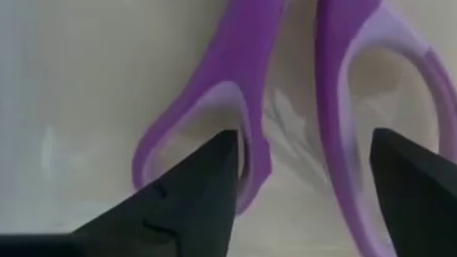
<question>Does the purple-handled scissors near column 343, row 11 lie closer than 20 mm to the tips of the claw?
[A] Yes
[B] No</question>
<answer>B</answer>
